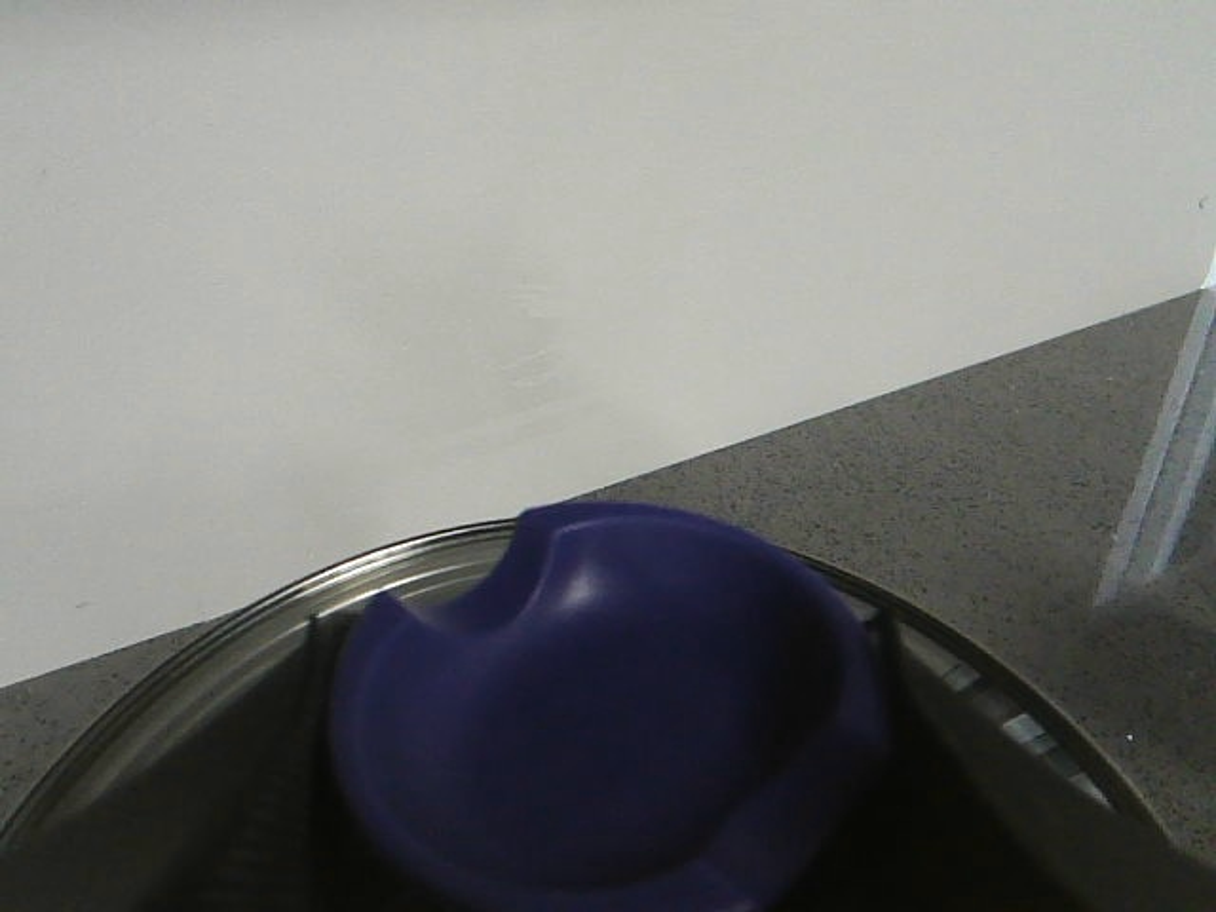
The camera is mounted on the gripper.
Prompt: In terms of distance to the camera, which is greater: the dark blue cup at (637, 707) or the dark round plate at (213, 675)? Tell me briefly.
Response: The dark round plate is more distant.

